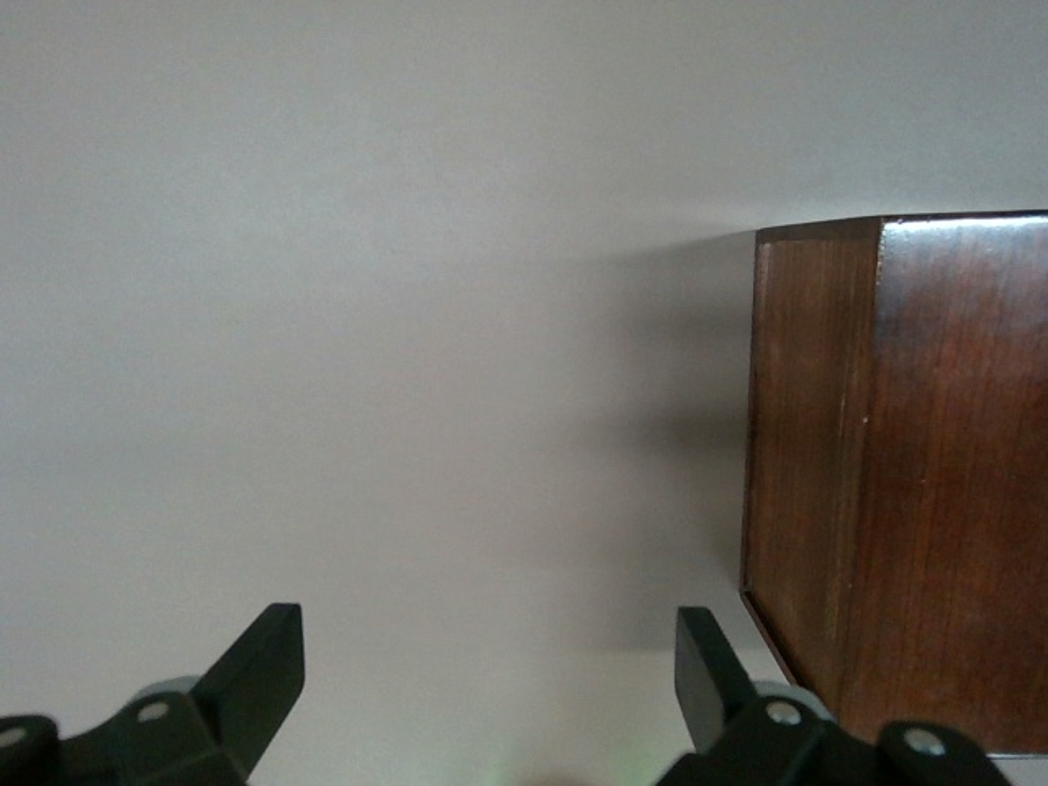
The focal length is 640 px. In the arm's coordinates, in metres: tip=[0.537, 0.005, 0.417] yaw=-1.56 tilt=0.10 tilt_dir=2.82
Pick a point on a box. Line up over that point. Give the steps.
Box: at (901, 475)
Going straight down, the gripper lands at: (533, 381)
Gap right in the picture ≈ 0.222 m
Gap up in the picture ≈ -0.025 m
Picture right, in the arm's axes = (cos(yaw), sin(yaw)) = (cos(-1.56), sin(-1.56)) = (0.011, -1.000)
Picture up, in the arm's axes = (-sin(yaw), cos(yaw)) = (1.000, 0.011)
Move = gap right * picture right + gap up * picture up = 0.222 * (0.011, -1.000) + (-0.025) * (1.000, 0.011) = (-0.023, -0.222) m
New position = tip + move = (0.537, 0.005) + (-0.023, -0.222) = (0.514, -0.217) m
Distance to move = sqrt((-0.023)^2 + (-0.222)^2) = 0.223 m
Lined up before moving (within 0.02 m)? 0.223 >= 0.02, so no
